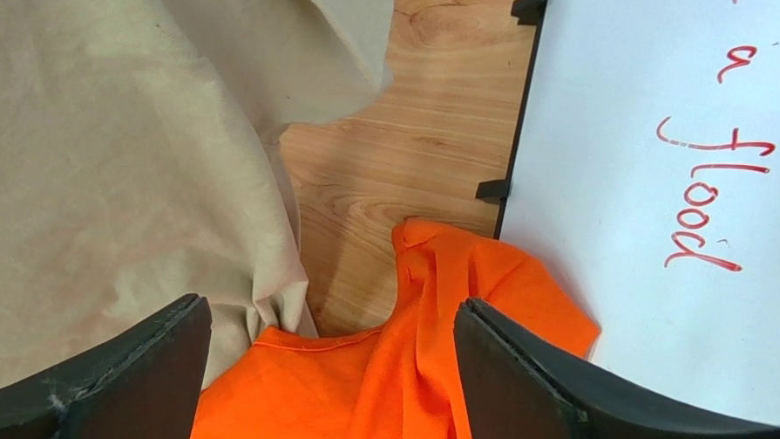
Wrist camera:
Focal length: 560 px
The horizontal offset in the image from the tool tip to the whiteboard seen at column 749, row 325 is 18.8 centimeters to the right.
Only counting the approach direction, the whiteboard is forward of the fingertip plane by 4.8 centimeters.
